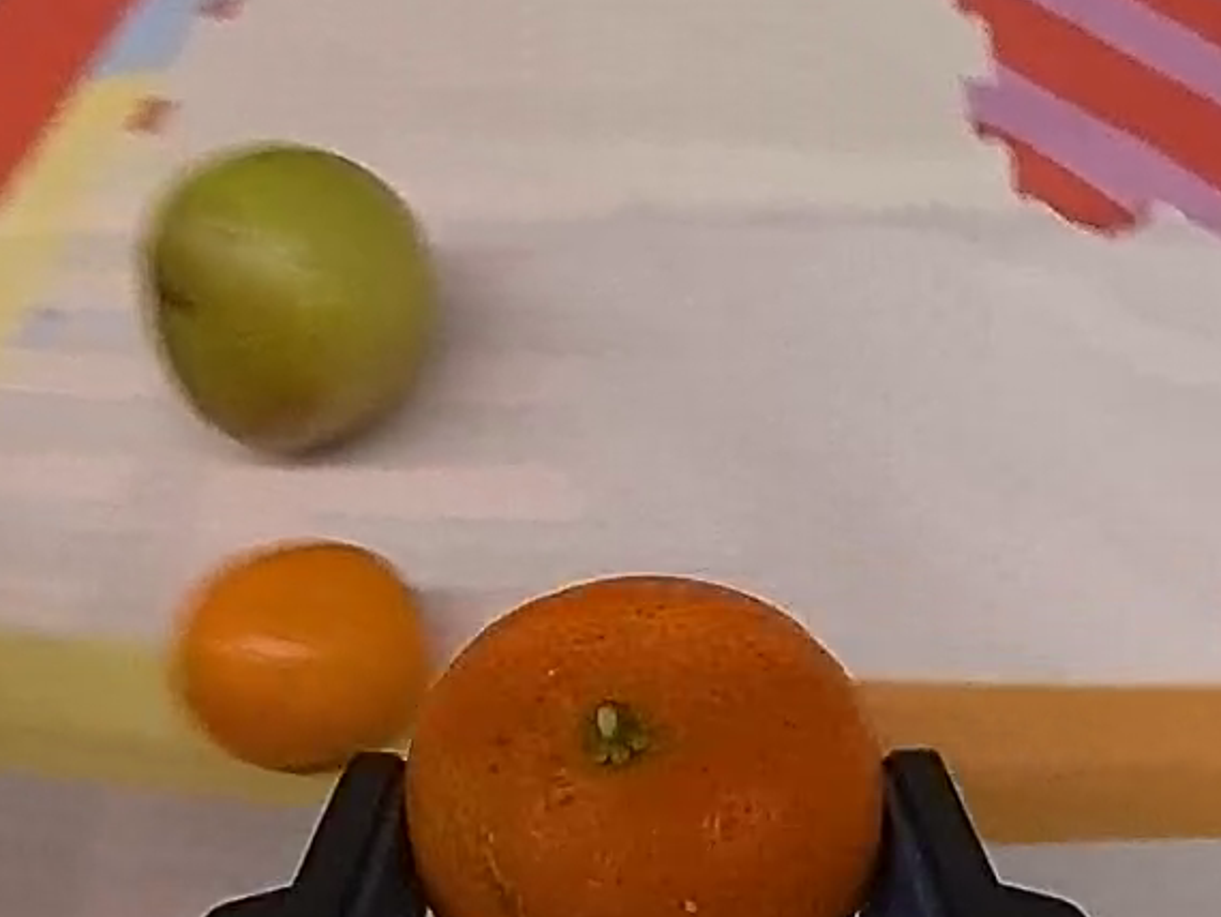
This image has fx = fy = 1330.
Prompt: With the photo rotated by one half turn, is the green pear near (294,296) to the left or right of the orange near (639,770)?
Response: right

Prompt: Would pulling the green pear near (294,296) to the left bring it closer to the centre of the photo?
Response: no

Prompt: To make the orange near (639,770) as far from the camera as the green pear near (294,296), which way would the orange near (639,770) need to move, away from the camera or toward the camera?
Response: away from the camera

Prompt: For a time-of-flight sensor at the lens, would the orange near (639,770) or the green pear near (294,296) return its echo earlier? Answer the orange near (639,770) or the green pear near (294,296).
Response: the orange

